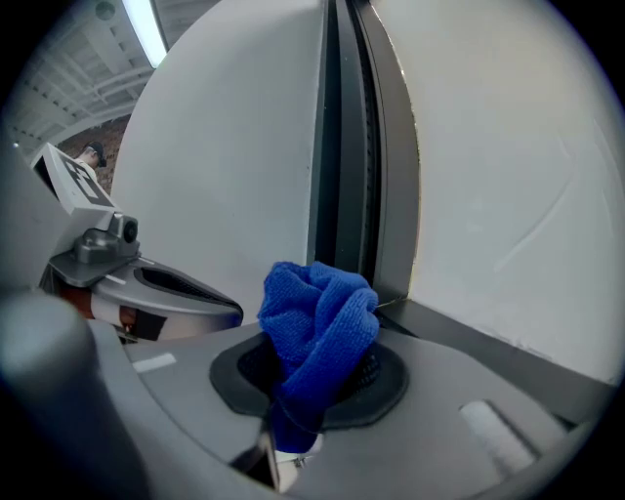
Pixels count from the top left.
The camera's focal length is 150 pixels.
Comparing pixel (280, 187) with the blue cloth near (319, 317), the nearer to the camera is the blue cloth near (319, 317).
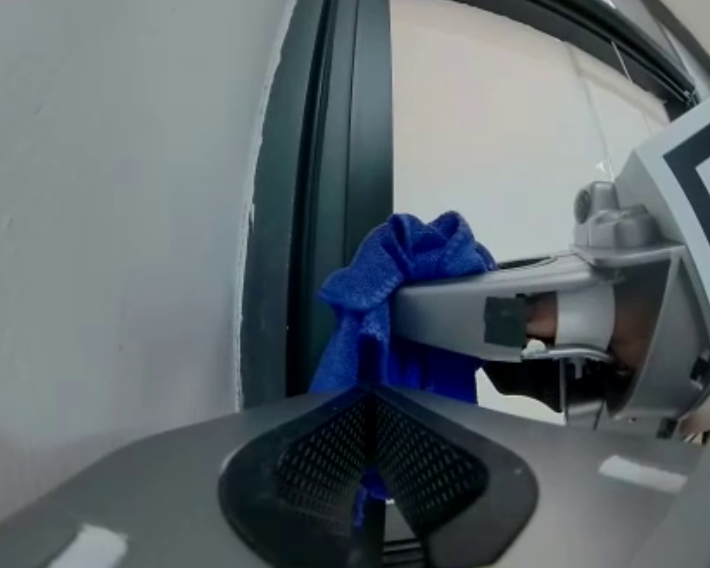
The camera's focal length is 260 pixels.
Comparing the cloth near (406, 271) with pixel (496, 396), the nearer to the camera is the cloth near (406, 271).
